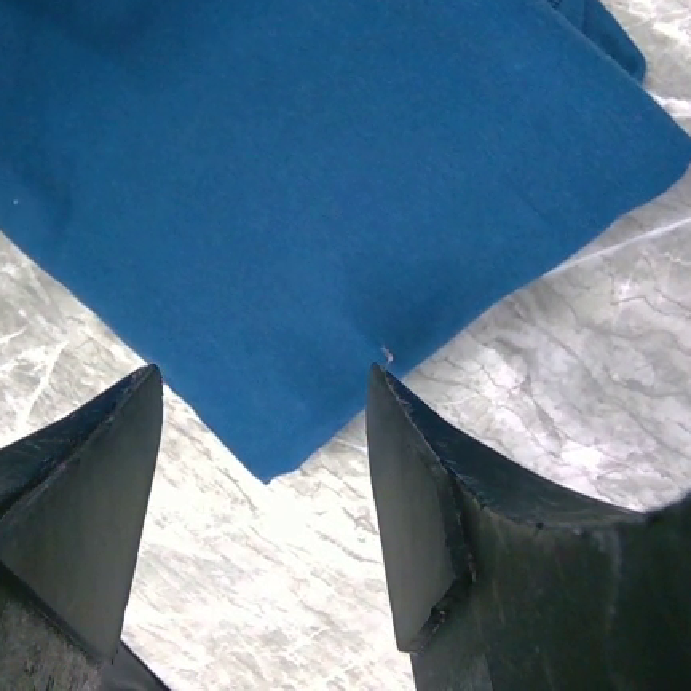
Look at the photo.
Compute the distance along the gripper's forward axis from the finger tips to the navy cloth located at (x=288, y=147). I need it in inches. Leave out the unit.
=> 2.9
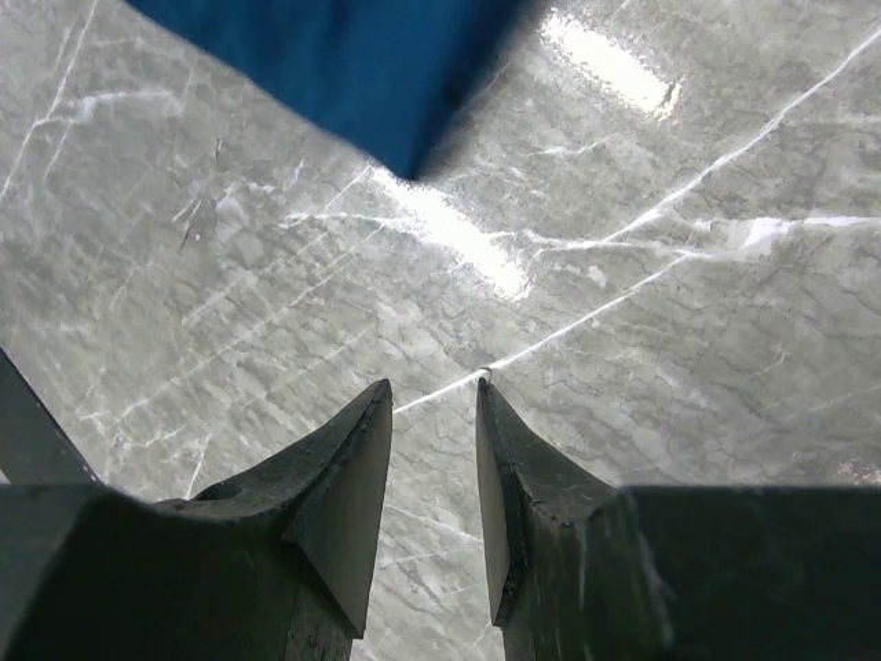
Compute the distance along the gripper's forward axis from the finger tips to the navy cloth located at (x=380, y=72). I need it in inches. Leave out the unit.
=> 5.5
